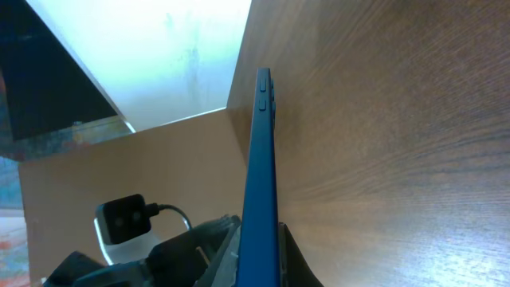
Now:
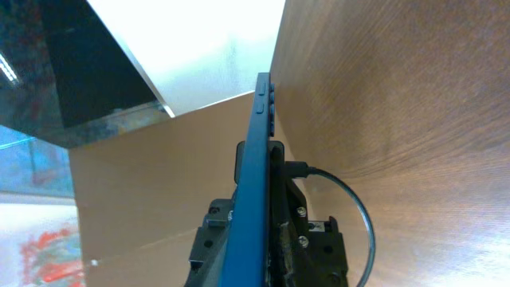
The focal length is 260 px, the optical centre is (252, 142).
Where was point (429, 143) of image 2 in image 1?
[341, 182]
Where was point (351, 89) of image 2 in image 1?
[290, 129]
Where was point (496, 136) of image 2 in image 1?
[376, 186]
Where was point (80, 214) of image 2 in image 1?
[29, 230]
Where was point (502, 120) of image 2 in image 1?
[378, 175]
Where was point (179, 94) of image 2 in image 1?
[140, 110]
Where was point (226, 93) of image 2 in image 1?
[188, 113]
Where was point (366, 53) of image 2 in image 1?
[300, 104]
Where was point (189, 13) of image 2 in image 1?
[152, 48]
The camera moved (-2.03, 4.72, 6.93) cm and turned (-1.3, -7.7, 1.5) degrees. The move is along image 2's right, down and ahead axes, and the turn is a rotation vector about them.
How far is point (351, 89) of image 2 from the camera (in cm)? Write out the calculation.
Same point in image 1: (290, 129)
Lens distortion: small
With the camera's turn undone = (290, 129) rotated by (1.3, 7.7, -1.5) degrees = (326, 121)
Disparity in y = 121 − 89 = 32 px
Pixels from centre = 121 − 142 = -21 px
Depth = (focal length × move down − pixels from centre × move ahead) ÷ disparity = (260 × 4.72 − (-21) × 6.93) ÷ 32 = (1227.2 − (-145.53)) ÷ 32 = 1372.73 ÷ 32 = 42.9 cm
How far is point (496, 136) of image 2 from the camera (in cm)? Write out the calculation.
Same point in image 1: (376, 186)
Lens distortion: small
With the camera's turn undone = (376, 186) rotated by (1.3, 7.7, -1.5) degrees = (423, 179)
Disparity in x = 423 − 496 = -73 px
Pixels from centre = 423 − 252 = 171 px
Depth = (focal length × move right − pixels from centre × move ahead) ÷ disparity = (260 × (-2.03) − 171 × 6.93) ÷ (-73) = (-527.8 − 1185.03) ÷ (-73) = -1712.83 ÷ (-73) = 23.5 cm
